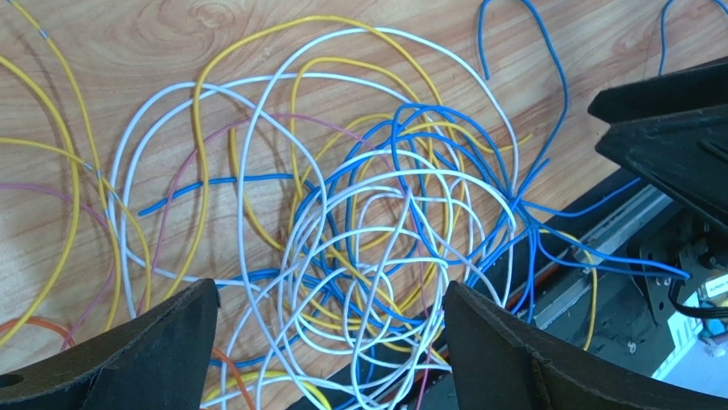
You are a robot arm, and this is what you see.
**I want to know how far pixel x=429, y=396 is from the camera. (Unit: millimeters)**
approx. 254 millimeters

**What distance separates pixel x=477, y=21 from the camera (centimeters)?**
approx. 27.4 centimeters

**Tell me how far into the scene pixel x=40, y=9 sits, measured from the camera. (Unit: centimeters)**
approx. 16.4 centimeters

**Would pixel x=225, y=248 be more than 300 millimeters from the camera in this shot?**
nope

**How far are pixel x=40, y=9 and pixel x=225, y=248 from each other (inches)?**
approx. 4.2 inches

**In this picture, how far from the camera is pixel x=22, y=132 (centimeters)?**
approx. 16.1 centimeters

